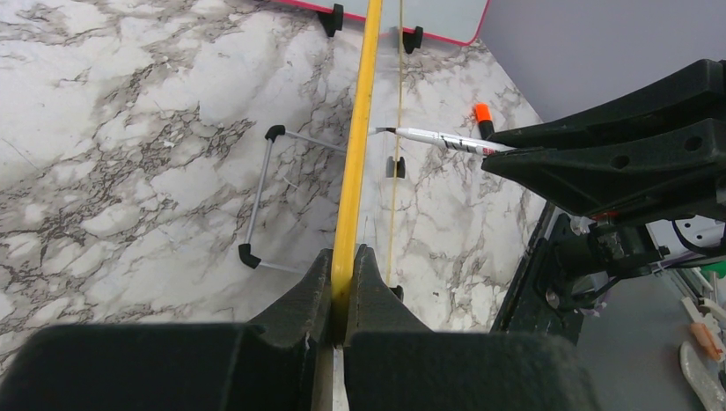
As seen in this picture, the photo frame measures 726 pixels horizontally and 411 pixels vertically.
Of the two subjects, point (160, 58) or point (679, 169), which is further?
point (160, 58)

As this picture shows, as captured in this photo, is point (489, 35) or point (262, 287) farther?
point (489, 35)

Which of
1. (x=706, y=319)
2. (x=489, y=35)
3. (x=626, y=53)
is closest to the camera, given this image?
(x=626, y=53)

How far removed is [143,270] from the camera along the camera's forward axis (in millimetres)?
298

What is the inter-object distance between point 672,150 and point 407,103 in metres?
0.395

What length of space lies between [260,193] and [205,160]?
2.33 inches

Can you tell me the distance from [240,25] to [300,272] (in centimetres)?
29.1

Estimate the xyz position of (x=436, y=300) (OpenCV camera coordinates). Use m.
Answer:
(0.087, 0.114, 0.455)

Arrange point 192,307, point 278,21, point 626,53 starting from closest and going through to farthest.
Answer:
1. point 192,307
2. point 278,21
3. point 626,53

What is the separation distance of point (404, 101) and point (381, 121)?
0.219ft

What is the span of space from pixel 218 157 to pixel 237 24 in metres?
0.175

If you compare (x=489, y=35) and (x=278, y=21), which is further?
(x=489, y=35)

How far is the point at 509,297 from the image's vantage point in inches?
20.83

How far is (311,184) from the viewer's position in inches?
16.28

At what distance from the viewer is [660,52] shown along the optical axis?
2.122 ft

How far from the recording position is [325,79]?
0.481m

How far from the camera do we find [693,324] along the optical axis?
80.4cm

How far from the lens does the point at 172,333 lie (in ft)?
0.111

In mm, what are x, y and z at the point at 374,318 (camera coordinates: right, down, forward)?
(2, 24, 81)

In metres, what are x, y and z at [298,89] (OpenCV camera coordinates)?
(-0.076, -0.137, 0.452)

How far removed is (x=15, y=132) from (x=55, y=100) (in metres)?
0.039

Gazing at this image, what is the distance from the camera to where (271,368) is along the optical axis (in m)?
0.044

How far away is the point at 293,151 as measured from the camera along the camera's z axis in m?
0.416
